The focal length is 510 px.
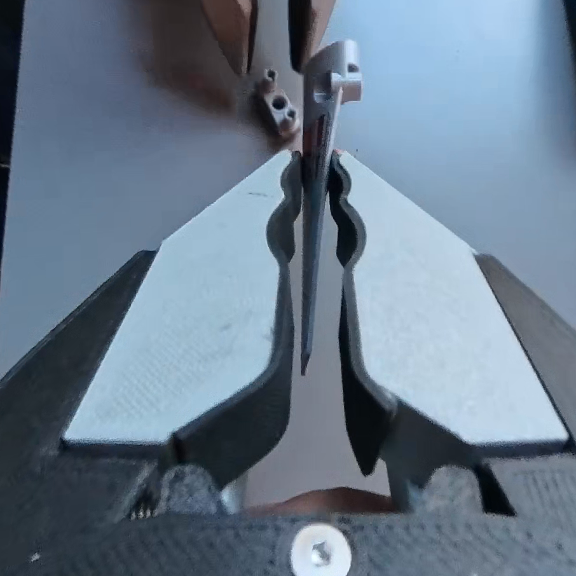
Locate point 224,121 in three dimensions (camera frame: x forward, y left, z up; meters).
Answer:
(0.182, 0.023, 0.064)

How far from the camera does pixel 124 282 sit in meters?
0.091

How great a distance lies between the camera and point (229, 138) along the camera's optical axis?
0.182 meters

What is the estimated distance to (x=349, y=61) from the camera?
4.90 inches

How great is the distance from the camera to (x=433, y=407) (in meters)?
0.071

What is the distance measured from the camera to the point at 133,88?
17.9 cm

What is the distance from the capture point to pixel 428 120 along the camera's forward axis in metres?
0.191

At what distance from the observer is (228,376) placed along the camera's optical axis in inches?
2.98

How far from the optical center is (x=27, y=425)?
7.2 cm

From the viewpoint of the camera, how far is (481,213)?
0.191 meters
